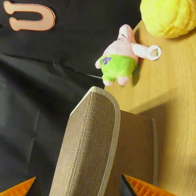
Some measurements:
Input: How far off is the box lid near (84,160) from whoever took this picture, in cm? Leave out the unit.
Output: 15.9
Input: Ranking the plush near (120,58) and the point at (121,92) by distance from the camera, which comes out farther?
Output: point at (121,92)
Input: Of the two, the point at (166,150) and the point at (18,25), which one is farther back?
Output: point at (18,25)
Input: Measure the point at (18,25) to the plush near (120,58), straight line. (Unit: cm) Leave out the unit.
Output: 76.5
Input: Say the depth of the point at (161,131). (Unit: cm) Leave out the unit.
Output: 30.0
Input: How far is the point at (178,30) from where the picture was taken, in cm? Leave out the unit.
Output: 25.7
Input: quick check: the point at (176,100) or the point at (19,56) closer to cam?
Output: point at (176,100)
